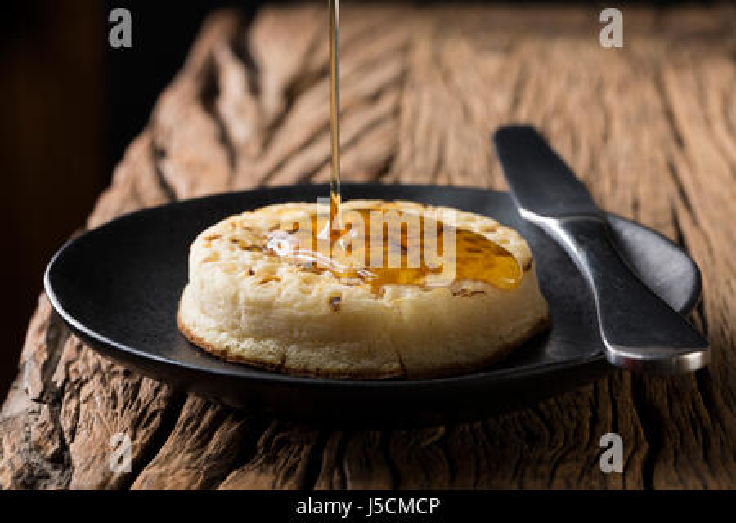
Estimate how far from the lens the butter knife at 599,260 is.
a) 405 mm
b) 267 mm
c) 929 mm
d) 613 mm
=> a
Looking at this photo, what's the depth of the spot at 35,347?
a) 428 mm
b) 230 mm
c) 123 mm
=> a
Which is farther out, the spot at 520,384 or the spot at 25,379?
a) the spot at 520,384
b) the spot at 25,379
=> b
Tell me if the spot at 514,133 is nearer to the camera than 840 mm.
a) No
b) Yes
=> b
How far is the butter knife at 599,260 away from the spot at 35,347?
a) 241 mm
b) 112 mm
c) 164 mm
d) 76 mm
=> c
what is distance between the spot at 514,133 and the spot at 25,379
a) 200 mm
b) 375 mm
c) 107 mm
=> a
